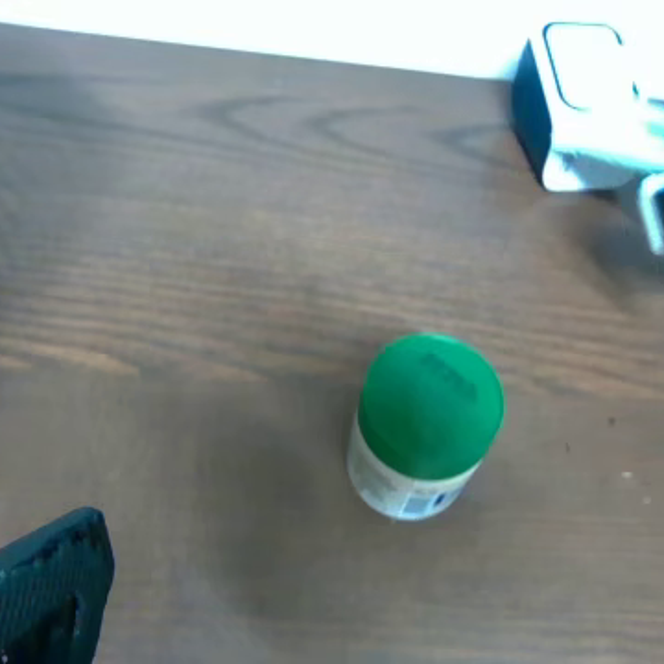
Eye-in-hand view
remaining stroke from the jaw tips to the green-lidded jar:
5.9 inches
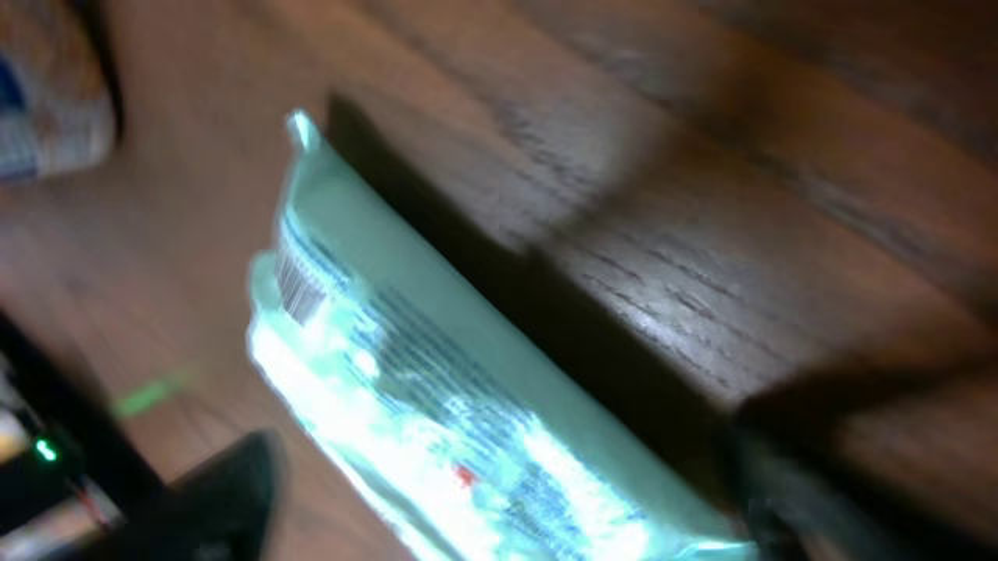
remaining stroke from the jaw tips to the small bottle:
3.9 inches
